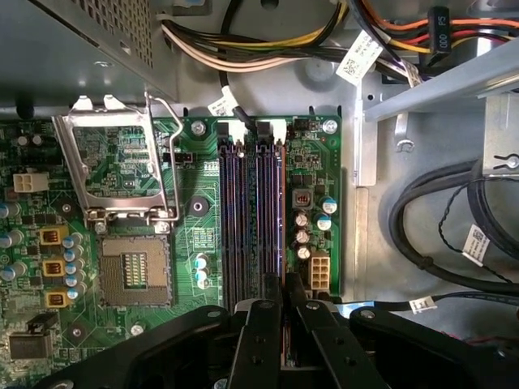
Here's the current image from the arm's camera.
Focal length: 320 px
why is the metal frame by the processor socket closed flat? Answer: it isn't, it's flipped open
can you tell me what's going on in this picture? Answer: a black gripper is reaching into an open metal computer case, over a green circuit board with memory sticks, a raised metal socket frame and bundles of cables.
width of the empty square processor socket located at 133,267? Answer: Looks like 1.6 inches.
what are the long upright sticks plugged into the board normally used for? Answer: holding a computer's working memory
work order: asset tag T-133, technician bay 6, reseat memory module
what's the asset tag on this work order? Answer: the asset tag is T-133.
